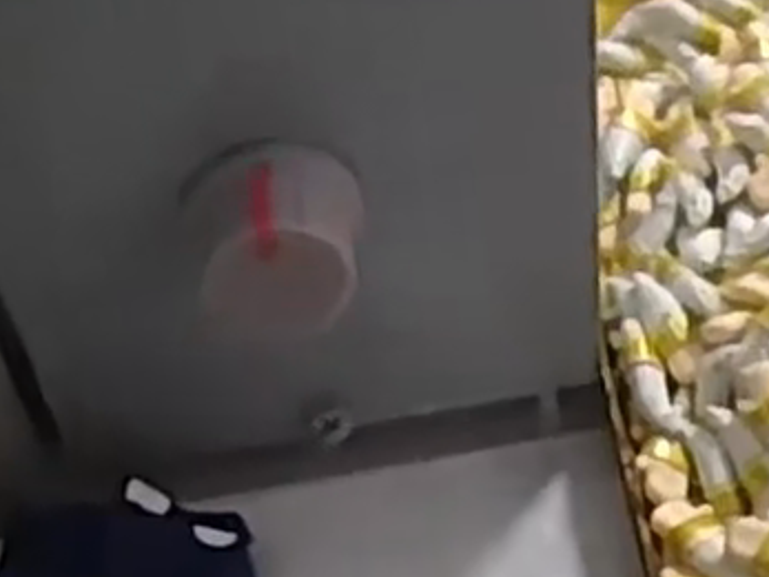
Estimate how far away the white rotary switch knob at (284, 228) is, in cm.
21.5
